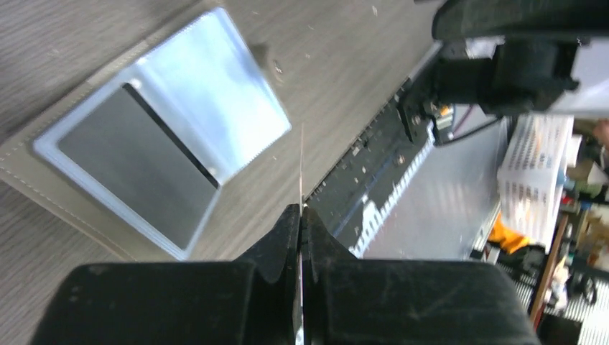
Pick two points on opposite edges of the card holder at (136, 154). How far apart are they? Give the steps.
Physical span ≈ 14.0 cm
Edges: (67, 221), (263, 72)
Apparent span = √((263 - 67)² + (221 - 72)²) = 246 px
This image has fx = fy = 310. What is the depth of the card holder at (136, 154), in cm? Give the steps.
Depth = focal length × physical span / apparent span = 310 × 14.0 / 246 = 17.6 cm
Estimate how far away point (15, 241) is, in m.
0.155
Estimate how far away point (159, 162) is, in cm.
17.7
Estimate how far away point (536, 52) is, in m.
0.329
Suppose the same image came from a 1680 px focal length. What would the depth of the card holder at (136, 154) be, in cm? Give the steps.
Depth = focal length × physical span / apparent span = 1680 × 14.0 / 246 = 95.6 cm
